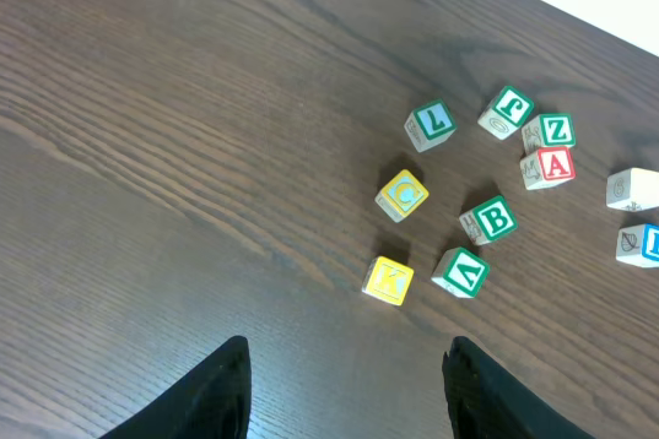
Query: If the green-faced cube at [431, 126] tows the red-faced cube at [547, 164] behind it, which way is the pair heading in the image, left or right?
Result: left
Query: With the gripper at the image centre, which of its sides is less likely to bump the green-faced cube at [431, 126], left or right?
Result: left
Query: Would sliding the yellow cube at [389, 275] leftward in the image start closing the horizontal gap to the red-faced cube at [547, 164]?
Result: no
